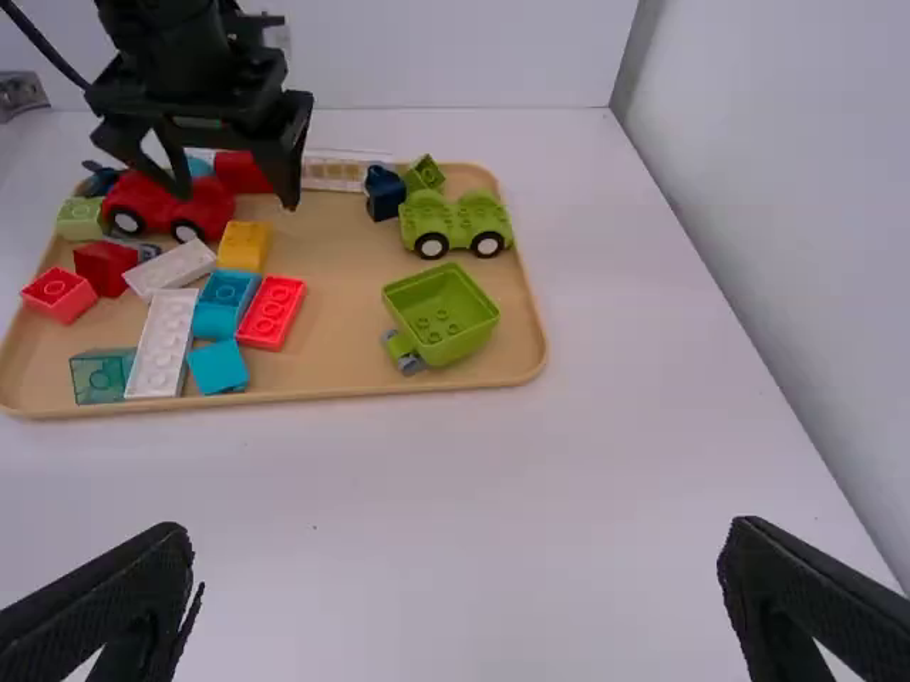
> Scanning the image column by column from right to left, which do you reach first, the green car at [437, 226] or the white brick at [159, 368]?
the green car
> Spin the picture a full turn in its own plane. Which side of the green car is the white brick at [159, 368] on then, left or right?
left
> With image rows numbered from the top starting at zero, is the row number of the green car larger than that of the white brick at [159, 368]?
no
